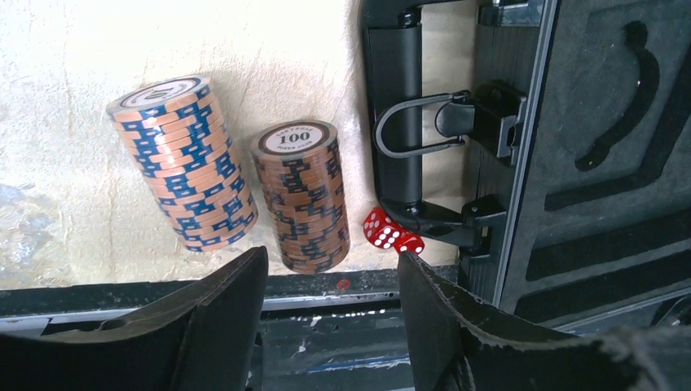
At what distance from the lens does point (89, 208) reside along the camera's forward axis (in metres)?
0.176

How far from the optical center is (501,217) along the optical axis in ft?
0.573

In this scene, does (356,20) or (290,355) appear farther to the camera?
(290,355)

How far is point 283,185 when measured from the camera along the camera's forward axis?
0.152 metres

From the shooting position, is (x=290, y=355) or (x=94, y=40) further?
(x=290, y=355)

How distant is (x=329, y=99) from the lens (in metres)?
0.174

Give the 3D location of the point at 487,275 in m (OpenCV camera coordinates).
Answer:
(0.081, 0.046, 0.206)

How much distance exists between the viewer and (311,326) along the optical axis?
261 millimetres

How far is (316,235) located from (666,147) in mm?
179

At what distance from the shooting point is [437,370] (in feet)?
0.272

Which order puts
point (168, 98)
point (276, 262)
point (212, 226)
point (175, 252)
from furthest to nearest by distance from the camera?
point (276, 262)
point (175, 252)
point (212, 226)
point (168, 98)

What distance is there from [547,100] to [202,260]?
0.647ft

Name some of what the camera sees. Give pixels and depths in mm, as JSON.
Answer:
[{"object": "desk", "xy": [49, 81], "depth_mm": 143}, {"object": "dice", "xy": [391, 235], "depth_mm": 211}]

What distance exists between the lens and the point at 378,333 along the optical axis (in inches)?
11.14

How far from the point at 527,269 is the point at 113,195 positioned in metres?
0.235

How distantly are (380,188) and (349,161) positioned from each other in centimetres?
2.3

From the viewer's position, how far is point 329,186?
0.158 m

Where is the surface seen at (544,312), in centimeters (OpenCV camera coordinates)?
(13.7, 8.1, 24.6)
